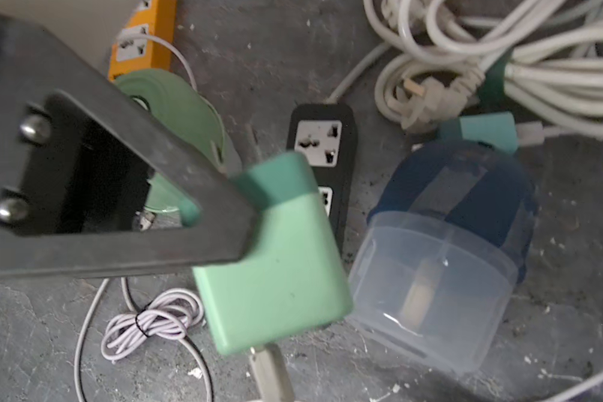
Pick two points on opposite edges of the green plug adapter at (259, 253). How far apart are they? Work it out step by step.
Real size ≈ 3.9 cm
Edges: (193, 274), (331, 231)
Apparent size = √((331 − 193)² + (274 − 231)²) = 145 px
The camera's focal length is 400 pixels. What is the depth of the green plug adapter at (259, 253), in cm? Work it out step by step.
Distance from the camera = focal length × real size ÷ apparent size = 400 × 3.9 ÷ 145 = 10.8 cm
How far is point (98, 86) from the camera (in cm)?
10.5
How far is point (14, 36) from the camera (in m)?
0.10
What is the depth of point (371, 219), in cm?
24.9
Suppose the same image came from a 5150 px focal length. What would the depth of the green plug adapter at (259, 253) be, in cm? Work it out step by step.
Distance from the camera = focal length × real size ÷ apparent size = 5150 × 3.9 ÷ 145 = 138.5 cm
